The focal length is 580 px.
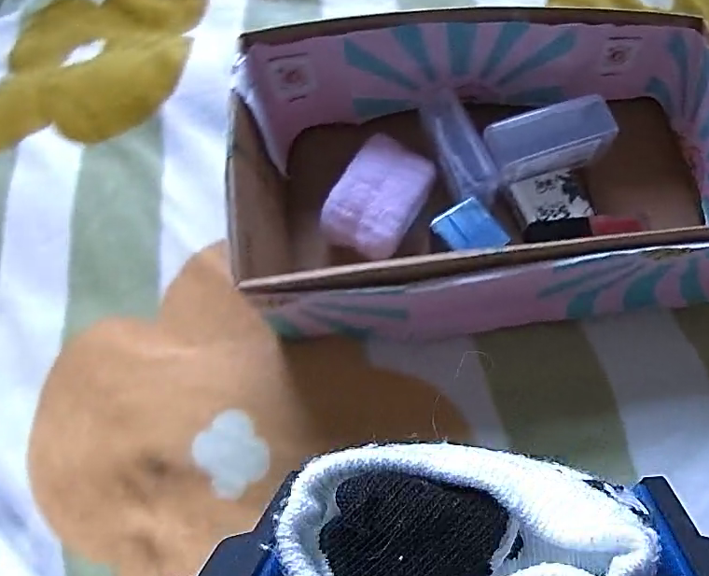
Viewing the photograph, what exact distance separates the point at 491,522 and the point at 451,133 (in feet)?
1.01

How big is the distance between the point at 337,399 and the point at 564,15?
0.931ft

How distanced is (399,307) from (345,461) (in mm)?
234

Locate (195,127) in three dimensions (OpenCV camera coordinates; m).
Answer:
(-0.129, -0.126, 0.434)

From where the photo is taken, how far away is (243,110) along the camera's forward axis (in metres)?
0.33

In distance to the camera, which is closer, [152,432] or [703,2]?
[152,432]

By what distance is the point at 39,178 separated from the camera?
0.42m

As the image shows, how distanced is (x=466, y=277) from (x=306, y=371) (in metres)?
0.12

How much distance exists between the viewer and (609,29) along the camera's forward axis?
0.33m

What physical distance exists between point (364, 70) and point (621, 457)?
0.975ft

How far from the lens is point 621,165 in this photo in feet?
1.27

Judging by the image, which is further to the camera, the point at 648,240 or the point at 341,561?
the point at 648,240

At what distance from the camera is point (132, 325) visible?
14.52 inches

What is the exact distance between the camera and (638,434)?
308 millimetres

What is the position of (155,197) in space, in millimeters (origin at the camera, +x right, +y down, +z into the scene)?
(-151, -69, 411)

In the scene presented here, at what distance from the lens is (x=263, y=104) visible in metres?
0.36

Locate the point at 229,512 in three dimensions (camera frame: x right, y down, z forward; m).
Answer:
(-0.075, 0.124, 0.306)

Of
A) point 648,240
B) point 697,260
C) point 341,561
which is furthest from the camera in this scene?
point 697,260

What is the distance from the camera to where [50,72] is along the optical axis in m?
0.48

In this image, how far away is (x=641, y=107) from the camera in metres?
0.40

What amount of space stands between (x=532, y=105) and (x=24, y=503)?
44.6cm

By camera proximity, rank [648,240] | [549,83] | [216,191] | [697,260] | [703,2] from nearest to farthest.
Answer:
[648,240] < [697,260] < [549,83] < [216,191] < [703,2]

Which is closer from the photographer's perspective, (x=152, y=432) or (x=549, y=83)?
(x=152, y=432)
